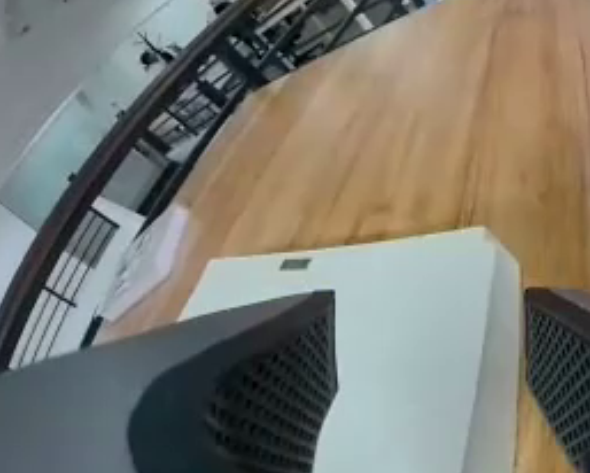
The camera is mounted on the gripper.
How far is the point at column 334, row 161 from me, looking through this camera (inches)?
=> About 17.6 in from the camera.
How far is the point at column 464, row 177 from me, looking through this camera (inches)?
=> About 10.3 in from the camera.
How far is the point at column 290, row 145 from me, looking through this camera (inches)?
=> About 23.2 in from the camera.
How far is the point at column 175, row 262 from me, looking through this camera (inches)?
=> About 27.0 in from the camera.
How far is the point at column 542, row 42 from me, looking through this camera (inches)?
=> About 9.9 in from the camera.
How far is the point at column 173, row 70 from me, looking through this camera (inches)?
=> About 41.9 in from the camera.
